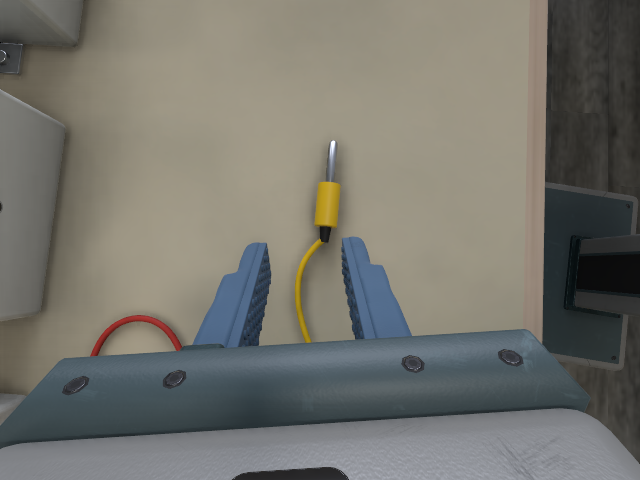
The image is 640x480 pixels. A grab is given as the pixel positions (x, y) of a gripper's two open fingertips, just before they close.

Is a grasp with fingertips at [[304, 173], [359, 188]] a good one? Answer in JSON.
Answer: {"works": true}

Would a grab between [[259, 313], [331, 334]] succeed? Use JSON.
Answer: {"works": false, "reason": "slips"}

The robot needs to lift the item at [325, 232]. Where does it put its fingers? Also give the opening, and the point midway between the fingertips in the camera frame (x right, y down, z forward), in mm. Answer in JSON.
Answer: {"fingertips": [[291, 213], [356, 232]], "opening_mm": 45, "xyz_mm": [3, -11, 214]}

